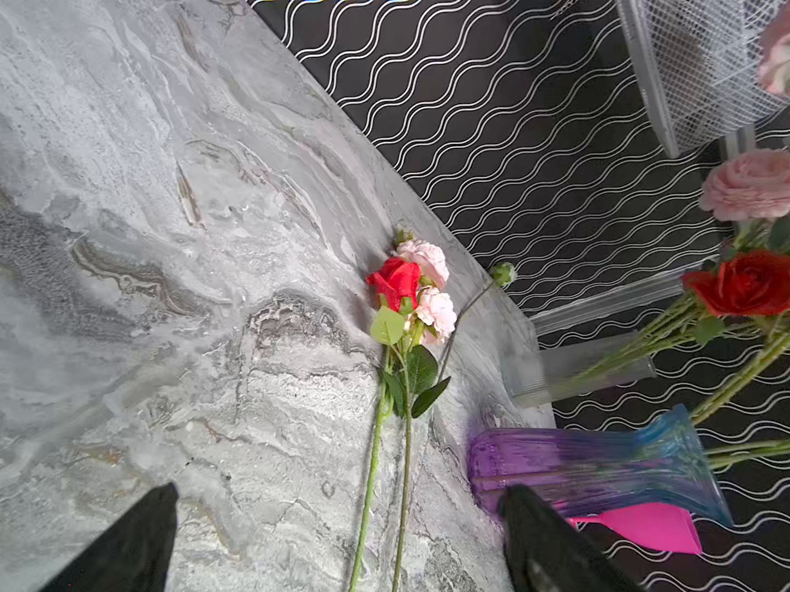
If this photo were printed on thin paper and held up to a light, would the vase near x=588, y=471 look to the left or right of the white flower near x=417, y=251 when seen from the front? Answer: right
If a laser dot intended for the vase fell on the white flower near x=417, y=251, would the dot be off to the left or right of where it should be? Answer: left
